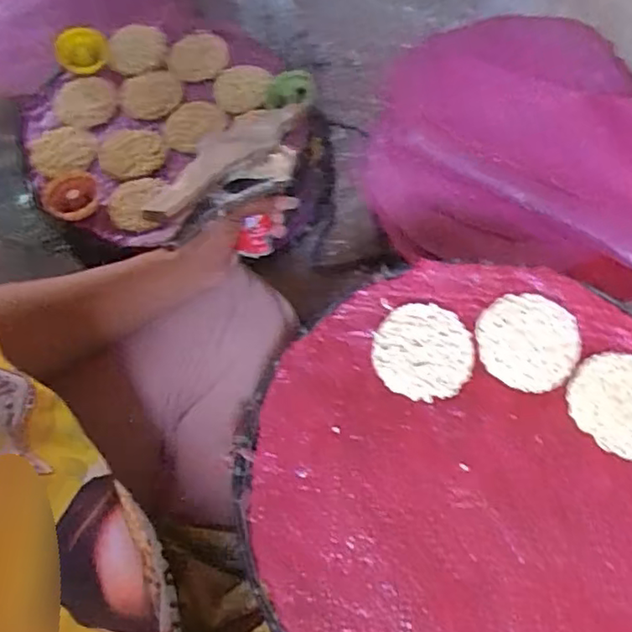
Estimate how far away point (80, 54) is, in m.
0.767
